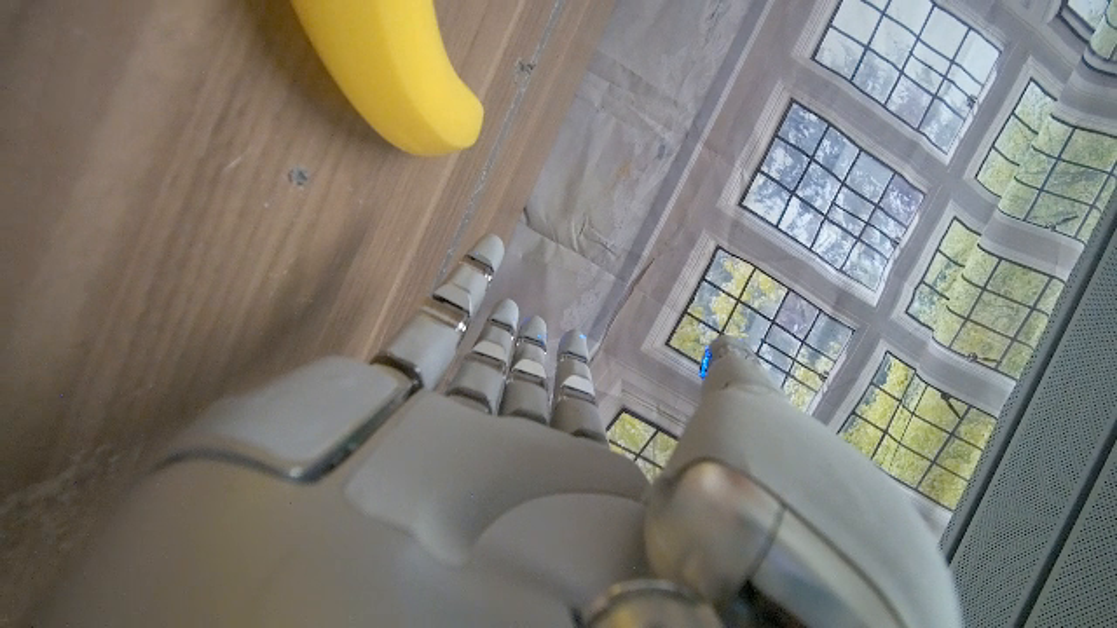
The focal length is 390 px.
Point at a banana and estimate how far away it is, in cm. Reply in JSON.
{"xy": [374, 35], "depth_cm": 10.0}
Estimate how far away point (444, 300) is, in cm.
12.3
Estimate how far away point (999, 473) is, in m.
1.086
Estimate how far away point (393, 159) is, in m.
0.185
